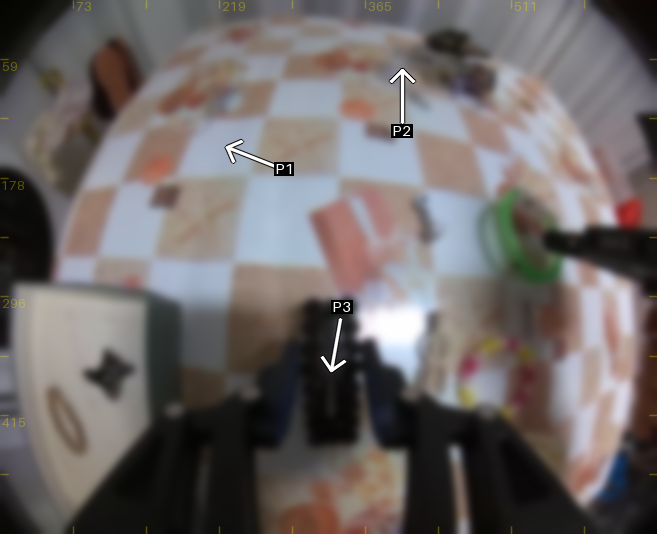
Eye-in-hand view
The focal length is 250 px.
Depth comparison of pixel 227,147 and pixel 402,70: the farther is pixel 402,70.
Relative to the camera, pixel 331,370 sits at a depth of 11.5 centimeters.
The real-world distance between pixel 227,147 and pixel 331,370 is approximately 17.5 centimeters.
